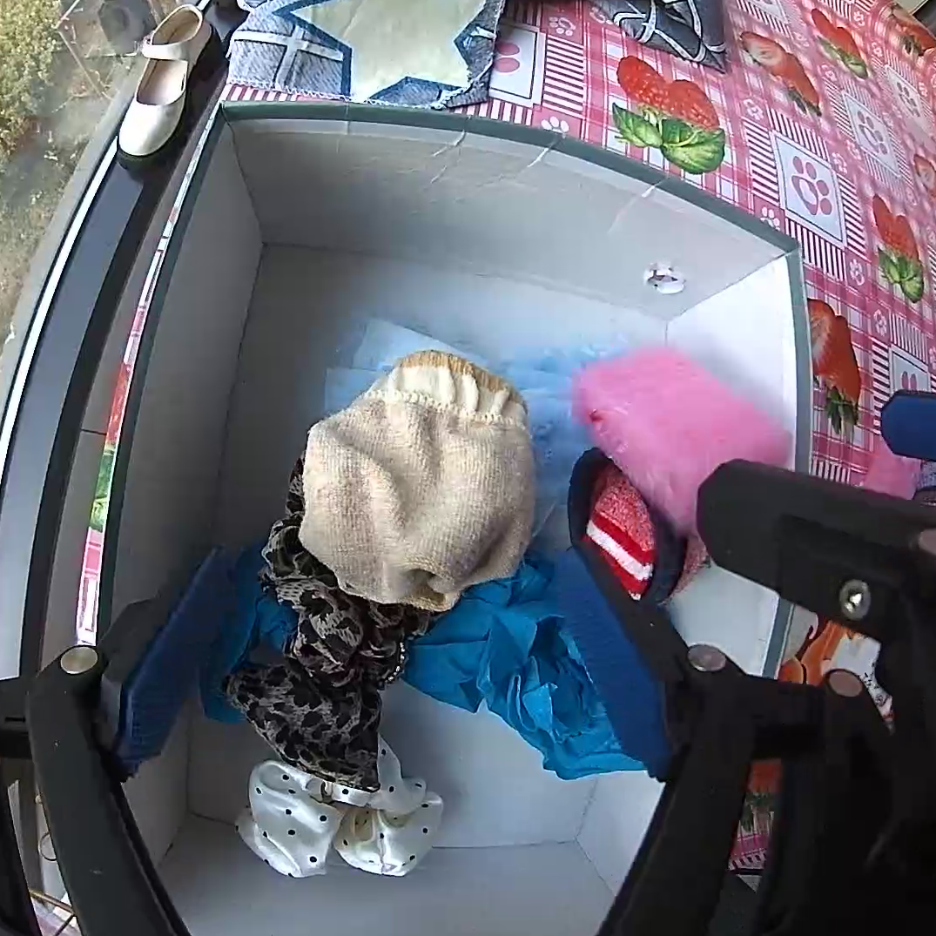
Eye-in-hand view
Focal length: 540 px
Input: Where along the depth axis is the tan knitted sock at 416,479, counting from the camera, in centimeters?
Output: Measured from the camera, the tan knitted sock at 416,479 is 13.2 centimeters away.
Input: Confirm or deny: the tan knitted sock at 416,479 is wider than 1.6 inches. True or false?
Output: true
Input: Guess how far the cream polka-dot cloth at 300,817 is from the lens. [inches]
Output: The cream polka-dot cloth at 300,817 appears at a camera distance of 5.9 inches.
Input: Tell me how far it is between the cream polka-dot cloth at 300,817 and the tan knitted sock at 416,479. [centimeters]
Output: The tan knitted sock at 416,479 lies at a distance from the cream polka-dot cloth at 300,817 of about 13.6 centimeters.
